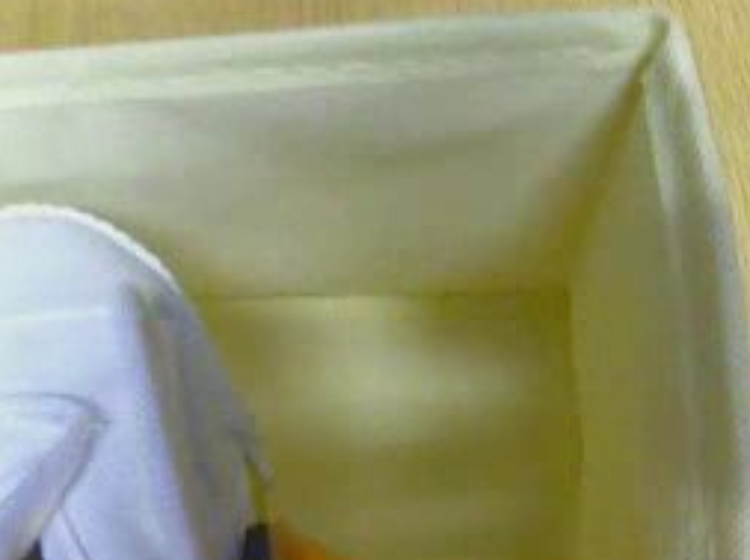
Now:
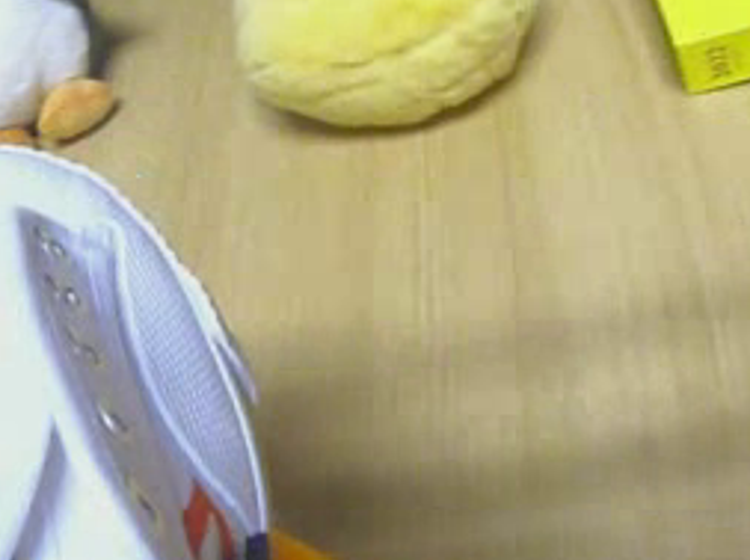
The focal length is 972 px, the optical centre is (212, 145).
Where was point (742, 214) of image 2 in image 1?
out of view
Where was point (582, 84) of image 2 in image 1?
out of view
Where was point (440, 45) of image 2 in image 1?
out of view
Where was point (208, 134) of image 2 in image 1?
out of view
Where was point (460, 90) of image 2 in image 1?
out of view
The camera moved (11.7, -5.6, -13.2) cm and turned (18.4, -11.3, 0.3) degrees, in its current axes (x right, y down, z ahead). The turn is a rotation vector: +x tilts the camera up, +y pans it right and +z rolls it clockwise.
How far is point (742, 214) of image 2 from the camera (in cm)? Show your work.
Same point in image 1: out of view, so can't triangulate
Depth ≈ 39.0 cm
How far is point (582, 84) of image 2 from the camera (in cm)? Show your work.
Same point in image 1: out of view, so can't triangulate
Depth ≈ 47.9 cm
